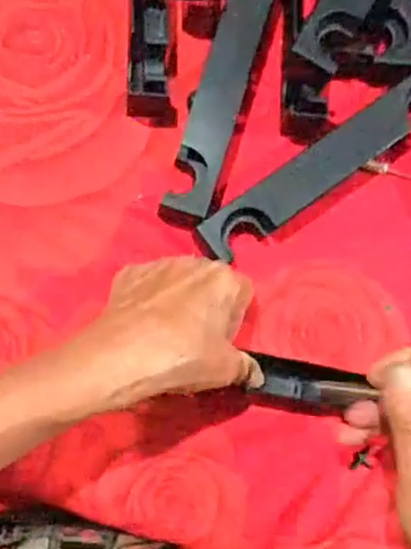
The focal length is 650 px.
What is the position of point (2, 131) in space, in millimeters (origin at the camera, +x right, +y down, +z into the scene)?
(-131, -92, 416)

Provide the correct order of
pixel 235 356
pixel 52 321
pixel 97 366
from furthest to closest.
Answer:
pixel 52 321 → pixel 235 356 → pixel 97 366

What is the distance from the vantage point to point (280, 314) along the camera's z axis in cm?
41.6

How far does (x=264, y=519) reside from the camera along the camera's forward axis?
1.275ft

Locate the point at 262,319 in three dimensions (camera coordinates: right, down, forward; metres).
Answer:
(0.035, 0.029, 0.413)

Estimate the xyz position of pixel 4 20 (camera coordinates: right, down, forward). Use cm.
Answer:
(-13.1, -16.5, 42.6)

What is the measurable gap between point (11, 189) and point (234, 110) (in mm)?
149

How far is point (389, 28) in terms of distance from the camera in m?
0.448

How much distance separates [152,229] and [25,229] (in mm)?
80

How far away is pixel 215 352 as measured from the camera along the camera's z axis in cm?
33.4

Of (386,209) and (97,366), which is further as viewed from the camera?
(386,209)

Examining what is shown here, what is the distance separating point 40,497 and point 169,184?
209 millimetres

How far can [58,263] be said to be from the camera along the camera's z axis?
0.402 m

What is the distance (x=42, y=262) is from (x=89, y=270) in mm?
30

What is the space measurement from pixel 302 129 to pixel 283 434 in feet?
0.637

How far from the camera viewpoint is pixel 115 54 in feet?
1.425

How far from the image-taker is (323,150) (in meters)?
0.419

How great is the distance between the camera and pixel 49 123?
42.4 cm

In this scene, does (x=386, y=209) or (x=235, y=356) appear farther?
(x=386, y=209)

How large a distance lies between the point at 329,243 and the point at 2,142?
22.2cm

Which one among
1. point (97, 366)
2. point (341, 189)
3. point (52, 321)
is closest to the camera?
point (97, 366)

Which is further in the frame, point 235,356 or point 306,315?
point 306,315

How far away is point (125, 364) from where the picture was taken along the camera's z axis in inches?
11.93
